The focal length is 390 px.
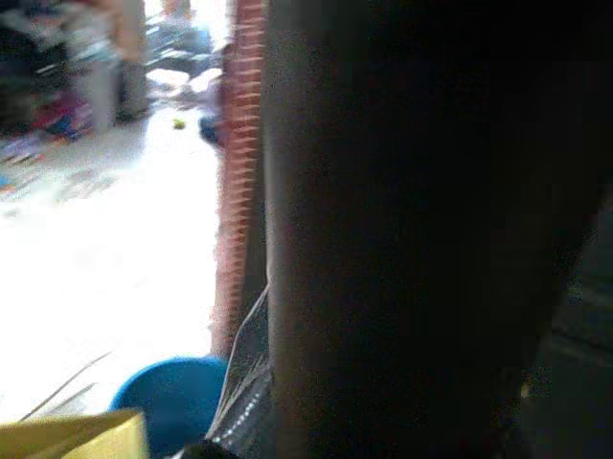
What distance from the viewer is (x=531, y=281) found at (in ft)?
0.254

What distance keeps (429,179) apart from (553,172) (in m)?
0.023

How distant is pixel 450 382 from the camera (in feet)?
0.273

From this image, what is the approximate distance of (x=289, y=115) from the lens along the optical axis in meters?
0.077

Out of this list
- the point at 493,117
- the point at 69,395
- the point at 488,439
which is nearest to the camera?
the point at 493,117

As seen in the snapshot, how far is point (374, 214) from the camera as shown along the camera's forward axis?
7.4cm

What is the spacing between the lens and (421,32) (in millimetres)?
69

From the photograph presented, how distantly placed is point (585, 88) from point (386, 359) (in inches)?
2.49

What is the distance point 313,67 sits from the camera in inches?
2.86

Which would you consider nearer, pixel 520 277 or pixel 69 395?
pixel 520 277

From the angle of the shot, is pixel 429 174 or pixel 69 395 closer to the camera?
pixel 429 174

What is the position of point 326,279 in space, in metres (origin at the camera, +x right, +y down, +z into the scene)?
(0.004, 0.011, 0.080)

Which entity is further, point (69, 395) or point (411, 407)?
point (69, 395)

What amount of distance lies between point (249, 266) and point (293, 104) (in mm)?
713

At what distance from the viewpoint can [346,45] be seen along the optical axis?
0.231 feet

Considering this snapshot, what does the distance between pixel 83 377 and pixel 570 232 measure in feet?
3.857

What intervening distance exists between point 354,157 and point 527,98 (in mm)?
32

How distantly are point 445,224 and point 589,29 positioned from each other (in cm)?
4.1

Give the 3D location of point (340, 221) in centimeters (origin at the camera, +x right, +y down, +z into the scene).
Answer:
(0.6, -0.1, 7.6)

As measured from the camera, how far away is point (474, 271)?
0.244ft

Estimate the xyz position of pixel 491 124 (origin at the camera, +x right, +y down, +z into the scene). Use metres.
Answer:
(0.033, -0.018, 0.069)

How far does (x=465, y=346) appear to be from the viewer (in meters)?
0.080

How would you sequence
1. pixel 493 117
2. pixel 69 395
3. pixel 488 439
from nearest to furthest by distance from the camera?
pixel 493 117, pixel 488 439, pixel 69 395
